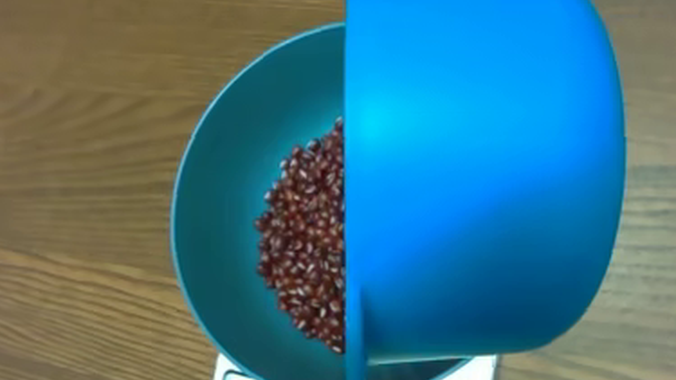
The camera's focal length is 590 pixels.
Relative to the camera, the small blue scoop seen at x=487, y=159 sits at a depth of 8 centimeters.
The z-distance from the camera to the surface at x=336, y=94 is 31 centimeters.
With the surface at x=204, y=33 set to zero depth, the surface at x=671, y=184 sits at -12 centimeters.
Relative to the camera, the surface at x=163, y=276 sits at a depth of 39 centimeters.
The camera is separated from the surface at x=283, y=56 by 28 centimeters.
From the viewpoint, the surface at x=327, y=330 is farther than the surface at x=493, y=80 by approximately 21 centimeters.
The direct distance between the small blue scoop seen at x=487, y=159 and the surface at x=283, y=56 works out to 22 centimeters.
